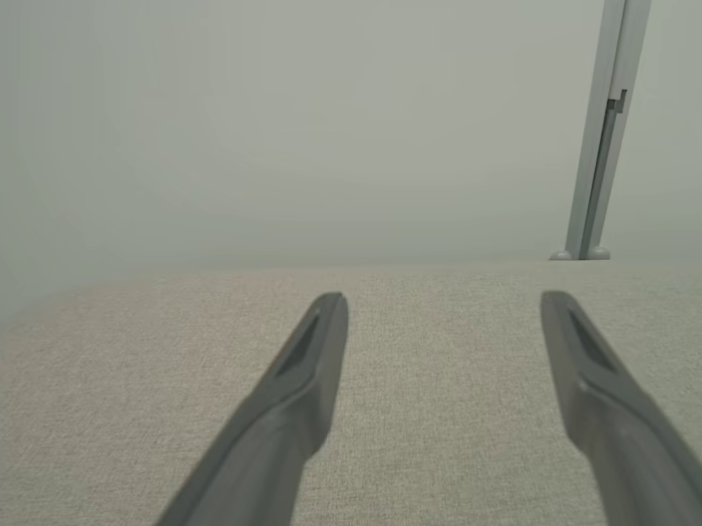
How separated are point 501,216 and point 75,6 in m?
0.63

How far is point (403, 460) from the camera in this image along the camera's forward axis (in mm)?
262

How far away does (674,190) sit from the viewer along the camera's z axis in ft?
2.35

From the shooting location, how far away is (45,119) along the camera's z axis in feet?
2.40

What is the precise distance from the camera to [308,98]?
0.70 m

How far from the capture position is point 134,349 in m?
0.39

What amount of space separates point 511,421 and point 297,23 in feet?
1.91

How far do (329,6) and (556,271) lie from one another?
45.3 cm

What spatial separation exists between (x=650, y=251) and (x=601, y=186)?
154 mm

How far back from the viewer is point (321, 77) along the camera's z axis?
2.243ft

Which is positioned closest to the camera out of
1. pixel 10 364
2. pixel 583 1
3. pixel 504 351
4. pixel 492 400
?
pixel 492 400

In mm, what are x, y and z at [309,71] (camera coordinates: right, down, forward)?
(-53, -259, 682)

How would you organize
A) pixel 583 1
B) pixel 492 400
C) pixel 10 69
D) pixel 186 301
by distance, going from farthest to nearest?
pixel 10 69
pixel 583 1
pixel 186 301
pixel 492 400

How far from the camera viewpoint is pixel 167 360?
1.219 feet

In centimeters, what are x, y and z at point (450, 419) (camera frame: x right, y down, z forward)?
(5.9, 9.4, 28.3)

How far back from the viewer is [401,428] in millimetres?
281

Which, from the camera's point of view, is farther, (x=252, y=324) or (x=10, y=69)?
(x=10, y=69)

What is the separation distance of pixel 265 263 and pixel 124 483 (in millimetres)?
543

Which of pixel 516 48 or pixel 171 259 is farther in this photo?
pixel 171 259

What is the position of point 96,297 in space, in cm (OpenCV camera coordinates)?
(-22.8, 3.2, 49.5)

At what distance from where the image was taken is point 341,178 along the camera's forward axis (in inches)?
29.21

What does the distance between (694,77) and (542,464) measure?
27.18 inches

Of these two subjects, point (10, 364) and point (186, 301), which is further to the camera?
point (186, 301)
